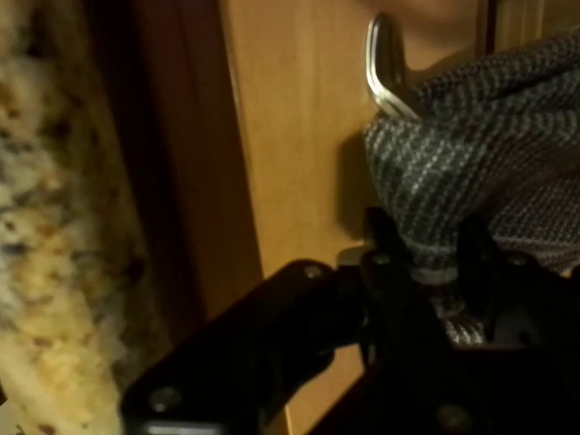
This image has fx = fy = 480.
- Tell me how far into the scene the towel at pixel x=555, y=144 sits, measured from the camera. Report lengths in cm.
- About 15.5 cm
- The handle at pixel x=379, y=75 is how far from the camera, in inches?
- About 6.1 in
